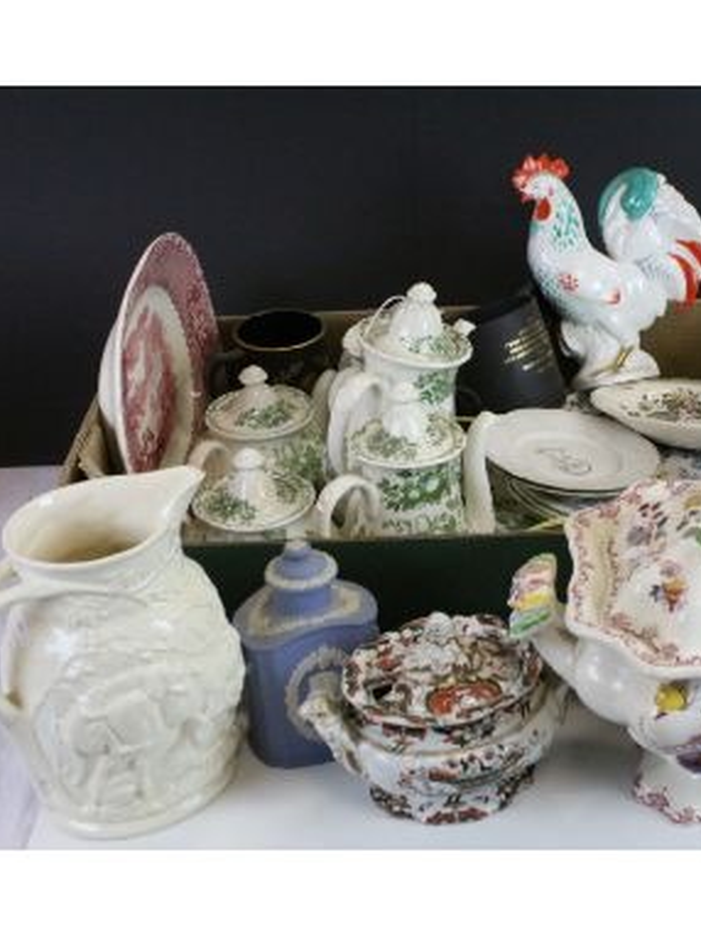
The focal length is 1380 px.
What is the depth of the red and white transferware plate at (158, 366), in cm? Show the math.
Endpoints: (179, 234), (128, 472)
True span ~ 24.0 cm
Span in pixels = sqrt((179 - 128)**2 + (472 - 234)**2) = 243 px
Depth = focal length * true span / span in pixels = 1380 * 24.0 / 243 = 136.3 cm
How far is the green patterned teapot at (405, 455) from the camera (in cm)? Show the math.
Endpoints: (315, 505), (493, 505)
True span ~ 15.4 cm
Span in pixels = 493 - 315 = 178 px
Depth = focal length * true span / span in pixels = 1380 * 15.4 / 178 = 119.4 cm
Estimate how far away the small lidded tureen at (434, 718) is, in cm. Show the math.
Endpoints: (364, 643), (511, 802)
True span ~ 15.7 cm
Span in pixels = sqrt((511 - 364)**2 + (802 - 643)**2) = 217 px
Depth = focal length * true span / span in pixels = 1380 * 15.7 / 217 = 99.8 cm
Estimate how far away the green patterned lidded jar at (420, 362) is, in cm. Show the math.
Endpoints: (429, 284), (329, 474)
True span ~ 19.6 cm
Span in pixels = sqrt((429 - 329)**2 + (474 - 284)**2) = 215 px
Depth = focal length * true span / span in pixels = 1380 * 19.6 / 215 = 125.8 cm
